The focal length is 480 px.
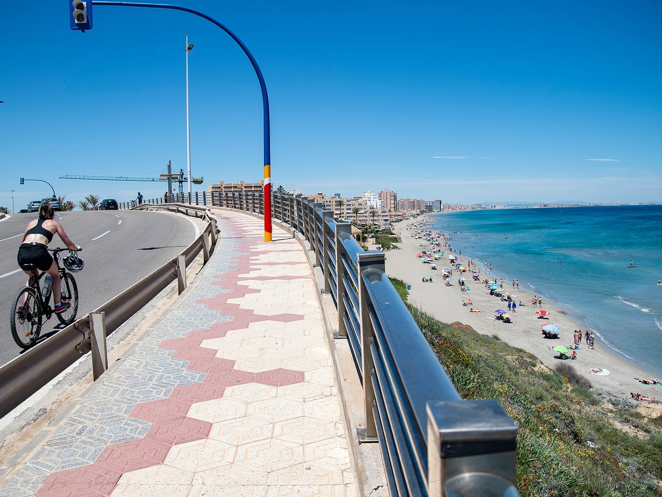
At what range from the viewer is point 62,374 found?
491 centimetres

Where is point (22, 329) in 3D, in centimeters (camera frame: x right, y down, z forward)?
(-361, 94, 549)

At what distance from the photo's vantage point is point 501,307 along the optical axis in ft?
124

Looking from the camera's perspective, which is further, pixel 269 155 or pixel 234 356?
pixel 269 155

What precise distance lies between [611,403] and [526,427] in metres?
14.9

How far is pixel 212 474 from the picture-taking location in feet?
9.76

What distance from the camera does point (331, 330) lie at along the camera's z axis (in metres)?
5.04

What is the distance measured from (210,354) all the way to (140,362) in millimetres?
695

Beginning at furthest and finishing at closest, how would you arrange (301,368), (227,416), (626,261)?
1. (626,261)
2. (301,368)
3. (227,416)

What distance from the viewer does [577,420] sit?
12.4 m

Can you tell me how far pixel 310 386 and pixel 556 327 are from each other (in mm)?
27738

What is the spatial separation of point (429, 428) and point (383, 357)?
1130 millimetres

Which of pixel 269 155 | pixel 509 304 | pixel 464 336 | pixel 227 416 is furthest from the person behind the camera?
pixel 509 304

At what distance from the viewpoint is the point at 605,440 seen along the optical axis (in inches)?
494

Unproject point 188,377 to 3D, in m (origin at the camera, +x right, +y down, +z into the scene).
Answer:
(-1.33, 1.20, 4.42)

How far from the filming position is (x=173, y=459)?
313 centimetres

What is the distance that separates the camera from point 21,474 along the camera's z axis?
2.93 meters

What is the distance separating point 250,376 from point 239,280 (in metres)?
4.63

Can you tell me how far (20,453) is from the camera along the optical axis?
3.14m

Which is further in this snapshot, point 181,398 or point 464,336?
point 464,336

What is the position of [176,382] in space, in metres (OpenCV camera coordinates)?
(-1.40, 1.21, 4.30)

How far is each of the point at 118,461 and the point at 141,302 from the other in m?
3.15
